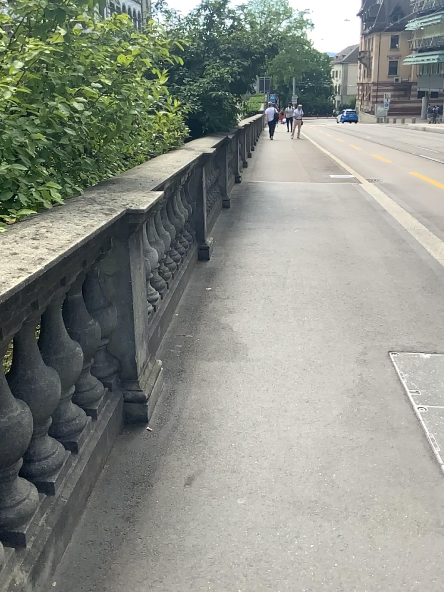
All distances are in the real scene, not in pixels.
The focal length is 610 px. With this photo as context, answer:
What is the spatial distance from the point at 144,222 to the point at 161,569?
1.68 meters

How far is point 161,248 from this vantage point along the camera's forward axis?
13.4 feet

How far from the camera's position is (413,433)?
9.53ft

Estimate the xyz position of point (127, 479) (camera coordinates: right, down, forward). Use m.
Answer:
(-0.38, 0.74, 2.52)

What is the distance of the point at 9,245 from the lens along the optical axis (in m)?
1.79

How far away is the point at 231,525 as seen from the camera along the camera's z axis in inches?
88.8

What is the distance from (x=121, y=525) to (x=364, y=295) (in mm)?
3011

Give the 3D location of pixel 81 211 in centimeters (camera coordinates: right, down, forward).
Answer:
(-56, -34, 241)

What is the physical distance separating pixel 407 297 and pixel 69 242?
11.0 feet

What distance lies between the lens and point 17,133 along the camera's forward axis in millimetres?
2565

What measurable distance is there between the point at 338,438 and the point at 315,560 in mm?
809

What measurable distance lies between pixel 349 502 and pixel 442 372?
1414 mm

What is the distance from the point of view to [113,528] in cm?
222

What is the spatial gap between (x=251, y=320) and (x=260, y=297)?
1.57 feet

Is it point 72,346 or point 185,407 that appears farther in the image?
point 185,407

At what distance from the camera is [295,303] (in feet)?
15.1

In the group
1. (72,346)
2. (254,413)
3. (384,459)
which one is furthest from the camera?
(254,413)

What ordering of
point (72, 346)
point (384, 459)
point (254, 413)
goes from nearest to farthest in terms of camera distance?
point (72, 346) < point (384, 459) < point (254, 413)

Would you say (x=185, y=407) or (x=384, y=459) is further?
(x=185, y=407)

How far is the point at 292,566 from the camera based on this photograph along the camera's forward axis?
6.78ft

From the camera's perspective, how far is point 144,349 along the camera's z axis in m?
3.17

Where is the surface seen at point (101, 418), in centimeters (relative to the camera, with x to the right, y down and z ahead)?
(-49, 50, 250)

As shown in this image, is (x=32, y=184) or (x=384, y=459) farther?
(x=384, y=459)
